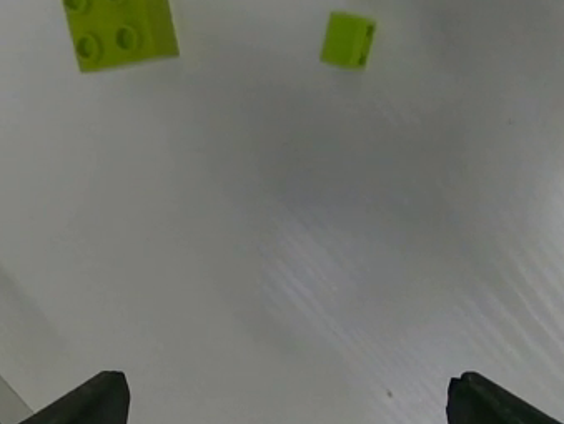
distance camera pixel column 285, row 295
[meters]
0.261 m
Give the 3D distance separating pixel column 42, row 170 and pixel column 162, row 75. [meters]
0.071 m
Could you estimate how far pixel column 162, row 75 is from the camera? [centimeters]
25.5 cm
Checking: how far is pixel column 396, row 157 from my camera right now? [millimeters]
235 mm
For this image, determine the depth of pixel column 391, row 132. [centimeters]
23.3 cm
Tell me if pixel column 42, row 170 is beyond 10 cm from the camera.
yes
